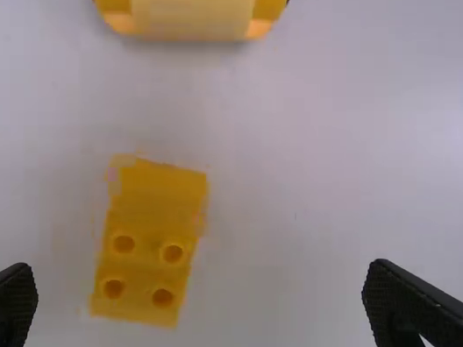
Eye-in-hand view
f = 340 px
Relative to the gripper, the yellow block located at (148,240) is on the left.
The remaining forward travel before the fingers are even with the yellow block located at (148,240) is 16 millimetres.
